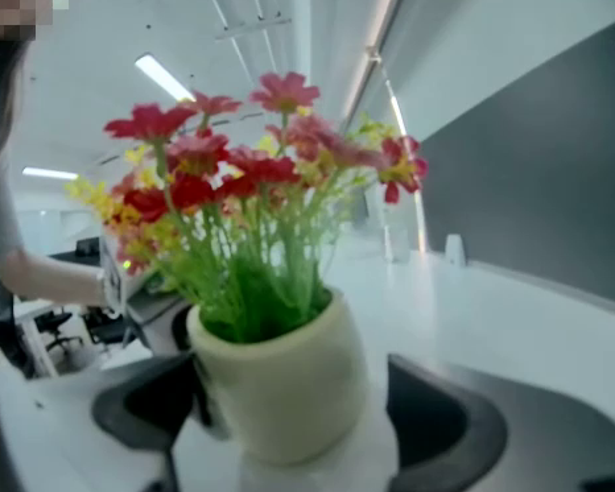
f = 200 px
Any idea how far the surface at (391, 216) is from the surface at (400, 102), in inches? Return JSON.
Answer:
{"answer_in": 31.6}
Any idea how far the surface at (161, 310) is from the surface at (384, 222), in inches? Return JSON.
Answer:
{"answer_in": 17.3}
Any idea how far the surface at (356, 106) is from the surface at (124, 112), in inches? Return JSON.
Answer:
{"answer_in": 138.4}
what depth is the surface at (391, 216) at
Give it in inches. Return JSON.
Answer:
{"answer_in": 17.3}
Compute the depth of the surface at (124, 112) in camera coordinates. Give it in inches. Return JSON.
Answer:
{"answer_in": 83.4}
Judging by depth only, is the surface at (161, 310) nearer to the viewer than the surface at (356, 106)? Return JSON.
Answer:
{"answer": true}
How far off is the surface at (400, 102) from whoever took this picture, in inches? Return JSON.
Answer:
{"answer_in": 33.1}
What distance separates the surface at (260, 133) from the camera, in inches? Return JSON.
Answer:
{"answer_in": 132.4}
